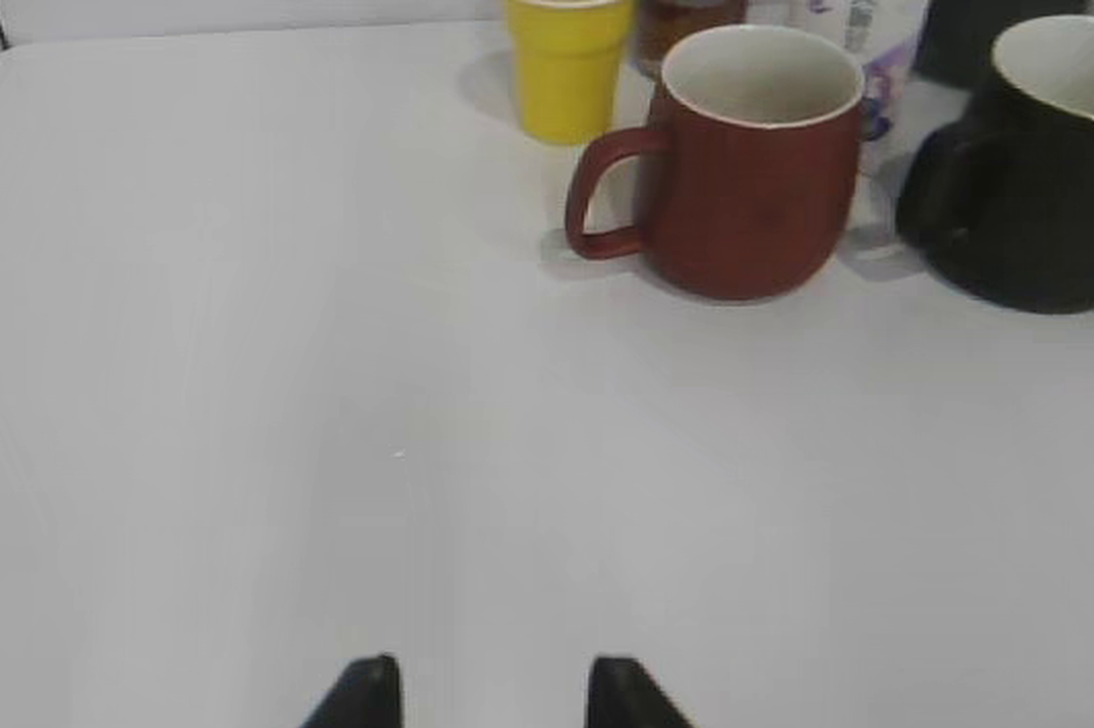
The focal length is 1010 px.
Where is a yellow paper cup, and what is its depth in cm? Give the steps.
Position in the image: (570, 42)
Edge pixels: (517, 71), (617, 71)
Span in pixels = 617 − 517 = 100 px
Real span ≈ 4.9 cm
Depth = focal length × real span ÷ span in pixels = 1010 × 4.9 ÷ 100 = 49.5 cm
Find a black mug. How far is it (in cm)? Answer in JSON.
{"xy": [1012, 196], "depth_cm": 38.9}
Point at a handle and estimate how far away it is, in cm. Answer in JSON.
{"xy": [949, 175], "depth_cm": 38.8}
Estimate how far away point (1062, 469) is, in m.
0.358
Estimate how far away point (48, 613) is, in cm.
33.2
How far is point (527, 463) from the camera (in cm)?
36.9
